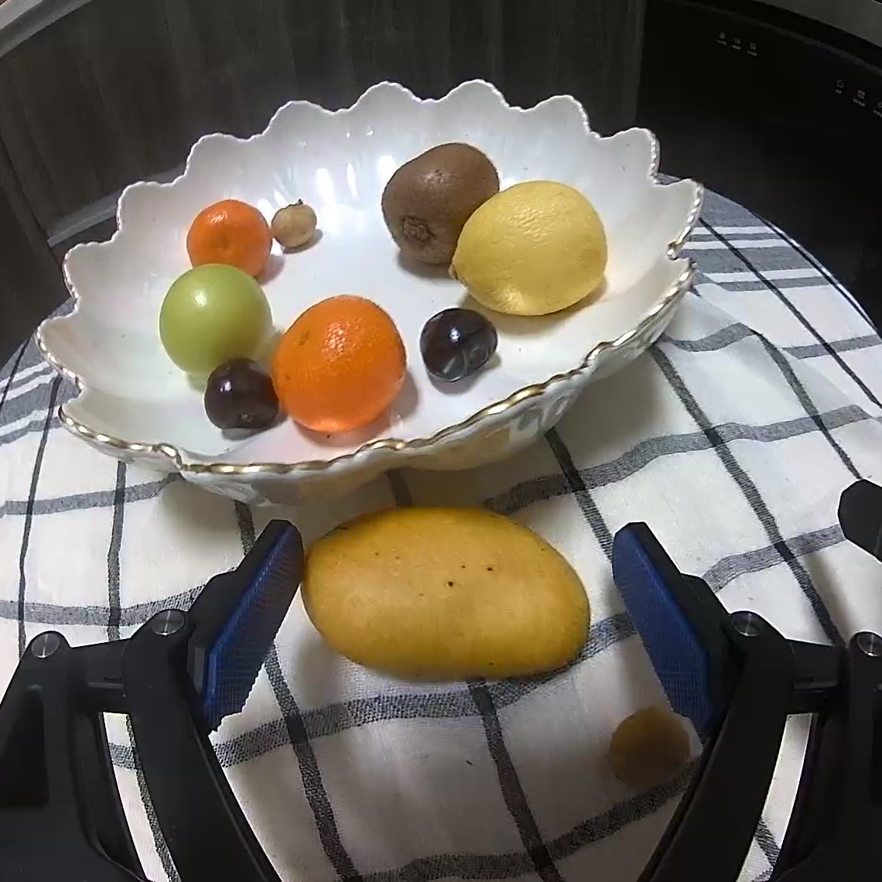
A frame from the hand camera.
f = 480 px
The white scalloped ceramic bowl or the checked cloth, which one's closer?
the white scalloped ceramic bowl
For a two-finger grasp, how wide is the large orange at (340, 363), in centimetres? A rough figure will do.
roughly 4 cm
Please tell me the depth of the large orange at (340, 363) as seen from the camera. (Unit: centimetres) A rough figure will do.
roughly 14 cm
